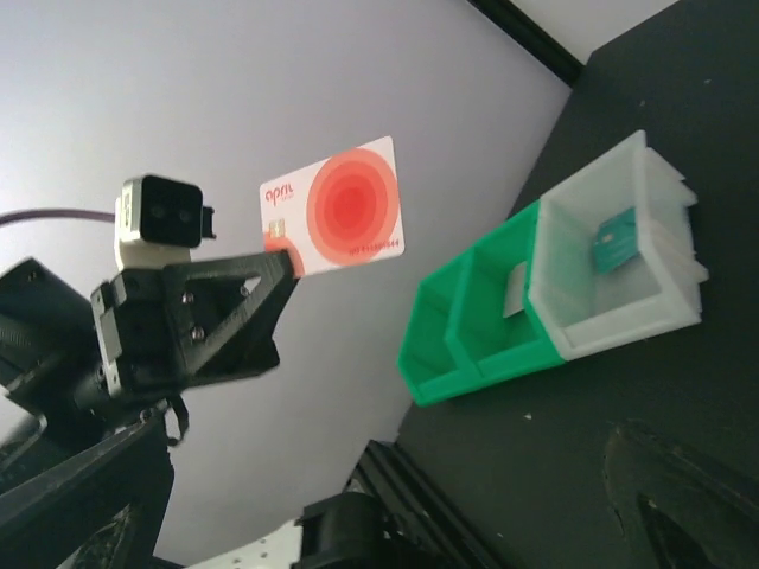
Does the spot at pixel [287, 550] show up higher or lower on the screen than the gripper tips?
lower

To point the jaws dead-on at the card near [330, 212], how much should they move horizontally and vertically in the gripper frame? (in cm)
left: 2.6, then up: 0.7

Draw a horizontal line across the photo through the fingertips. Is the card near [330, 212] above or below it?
above

